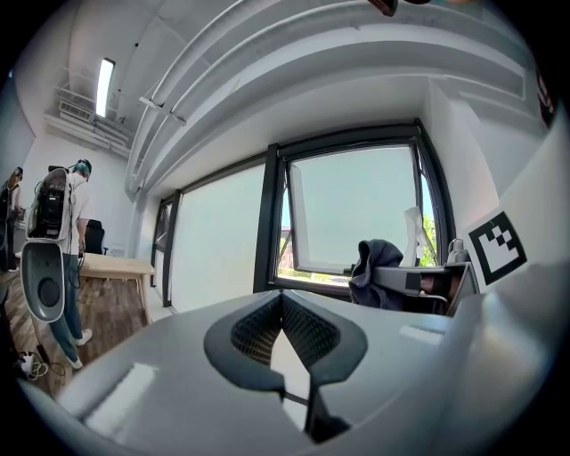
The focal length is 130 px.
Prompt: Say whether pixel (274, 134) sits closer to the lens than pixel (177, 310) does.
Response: Yes

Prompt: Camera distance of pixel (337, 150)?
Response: 68.7cm

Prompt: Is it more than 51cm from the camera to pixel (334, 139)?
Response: Yes

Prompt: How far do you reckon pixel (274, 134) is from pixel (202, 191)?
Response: 115.1cm

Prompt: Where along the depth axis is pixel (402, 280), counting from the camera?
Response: 12.1cm

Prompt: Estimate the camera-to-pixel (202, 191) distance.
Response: 145.0cm

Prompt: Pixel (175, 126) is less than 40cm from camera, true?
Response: No

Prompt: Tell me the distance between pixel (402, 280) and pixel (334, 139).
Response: 78.2cm

